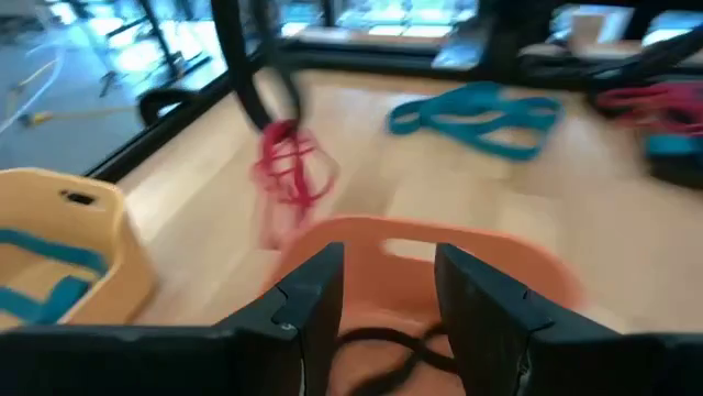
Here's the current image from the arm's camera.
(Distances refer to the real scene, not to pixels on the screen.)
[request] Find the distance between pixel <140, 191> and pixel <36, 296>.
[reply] 12.5cm.
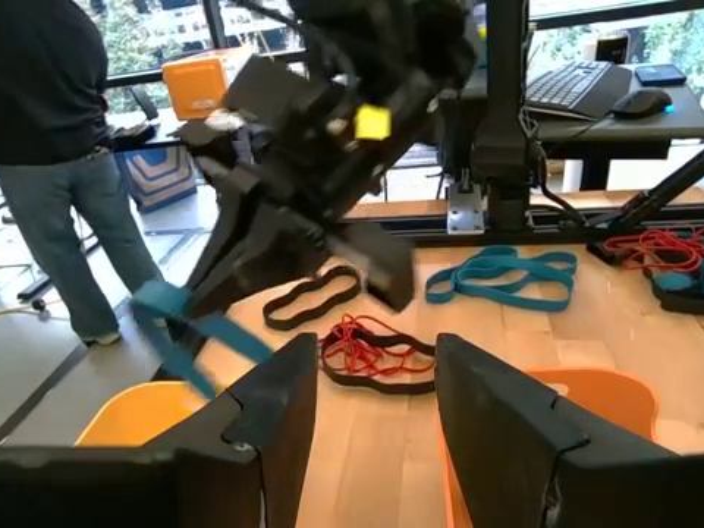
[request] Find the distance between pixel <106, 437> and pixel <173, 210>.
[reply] 325.1cm.
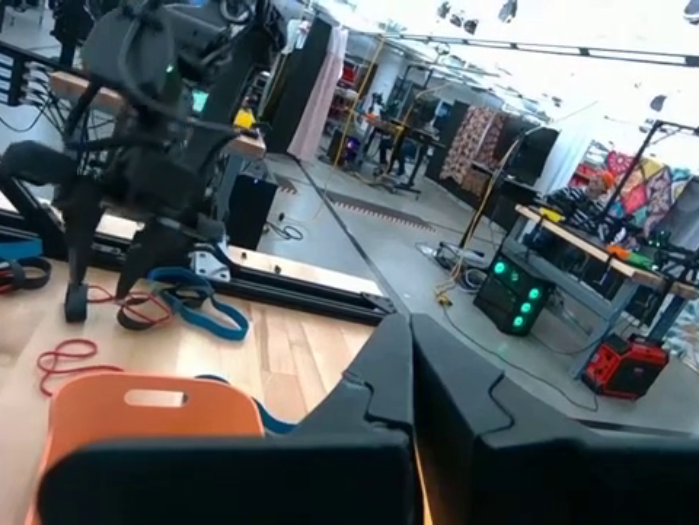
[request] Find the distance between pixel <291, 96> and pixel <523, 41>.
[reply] 263.4cm.
